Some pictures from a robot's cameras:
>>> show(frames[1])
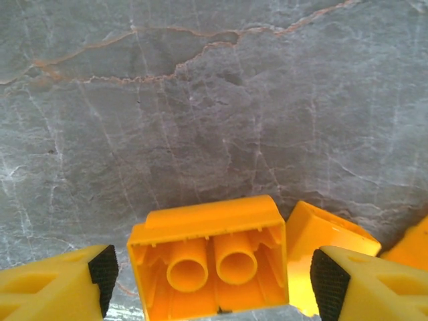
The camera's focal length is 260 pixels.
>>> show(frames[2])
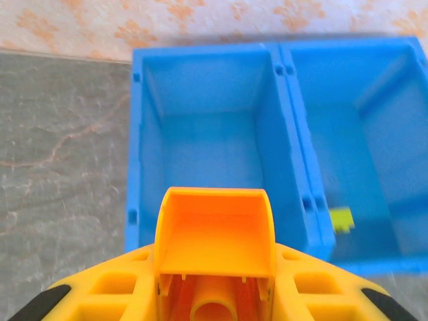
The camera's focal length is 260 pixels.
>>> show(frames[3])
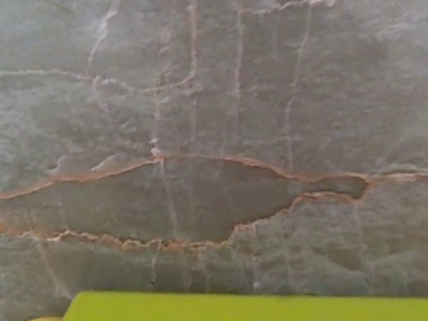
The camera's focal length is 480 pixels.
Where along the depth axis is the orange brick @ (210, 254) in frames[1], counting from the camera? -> 8.9 cm
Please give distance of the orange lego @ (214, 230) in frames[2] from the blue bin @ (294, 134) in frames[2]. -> 17.9 cm
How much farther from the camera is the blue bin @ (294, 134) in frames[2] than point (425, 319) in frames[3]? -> 16.1 cm
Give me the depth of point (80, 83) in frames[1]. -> 9.6 cm
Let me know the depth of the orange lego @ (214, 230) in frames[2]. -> 8.2 cm
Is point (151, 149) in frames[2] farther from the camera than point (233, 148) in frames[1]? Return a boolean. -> true
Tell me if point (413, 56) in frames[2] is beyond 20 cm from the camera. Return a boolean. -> true
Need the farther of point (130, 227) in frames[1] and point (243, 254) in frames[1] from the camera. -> point (130, 227) in frames[1]
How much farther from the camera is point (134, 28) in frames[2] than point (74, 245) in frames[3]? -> 27.0 cm
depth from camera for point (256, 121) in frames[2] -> 34.4 cm
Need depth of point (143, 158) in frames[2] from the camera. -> 24.2 cm
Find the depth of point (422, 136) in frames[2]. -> 27.3 cm
